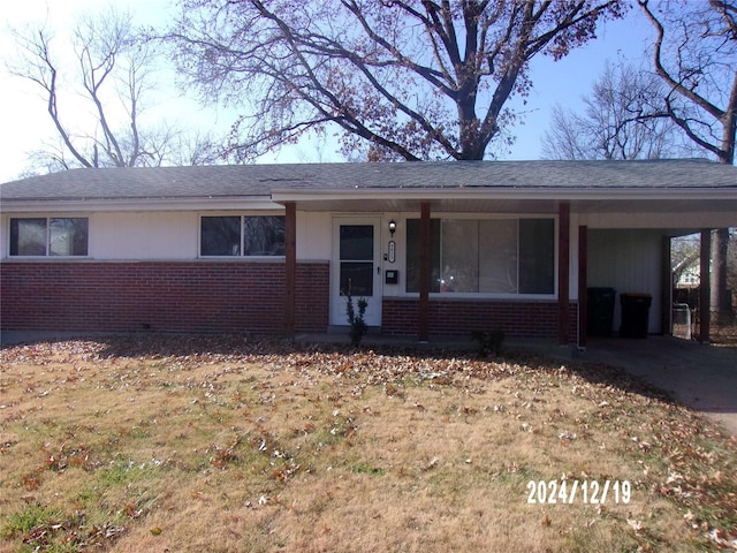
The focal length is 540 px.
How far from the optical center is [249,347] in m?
9.08

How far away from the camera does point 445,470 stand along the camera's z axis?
13.5 ft

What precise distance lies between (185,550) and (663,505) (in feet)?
10.1

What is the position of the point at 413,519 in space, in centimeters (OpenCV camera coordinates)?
(29, 154, 343)

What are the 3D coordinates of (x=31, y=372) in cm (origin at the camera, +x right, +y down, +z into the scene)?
(-463, 132, 741)

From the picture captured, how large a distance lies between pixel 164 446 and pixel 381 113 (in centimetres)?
1845

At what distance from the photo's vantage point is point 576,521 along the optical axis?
342 cm

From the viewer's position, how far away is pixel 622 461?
4332mm

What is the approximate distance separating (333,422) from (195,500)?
5.61ft

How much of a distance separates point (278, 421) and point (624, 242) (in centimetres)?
1040

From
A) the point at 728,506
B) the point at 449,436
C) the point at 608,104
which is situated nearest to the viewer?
the point at 728,506

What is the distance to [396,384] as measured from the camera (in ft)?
21.6

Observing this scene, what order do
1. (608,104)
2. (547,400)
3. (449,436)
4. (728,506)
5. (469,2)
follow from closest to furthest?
1. (728,506)
2. (449,436)
3. (547,400)
4. (469,2)
5. (608,104)

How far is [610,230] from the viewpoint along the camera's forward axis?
12547 mm

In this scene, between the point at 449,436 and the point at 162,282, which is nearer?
the point at 449,436

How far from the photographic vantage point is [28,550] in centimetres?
315

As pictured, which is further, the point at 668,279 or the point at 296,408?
the point at 668,279

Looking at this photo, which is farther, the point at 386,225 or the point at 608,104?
the point at 608,104

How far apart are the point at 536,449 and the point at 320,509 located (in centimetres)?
199

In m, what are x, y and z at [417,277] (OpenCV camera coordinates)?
(0.94, 0.01, 10.38)

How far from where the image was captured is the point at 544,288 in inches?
397

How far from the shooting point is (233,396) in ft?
19.8

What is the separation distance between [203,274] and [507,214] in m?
6.06
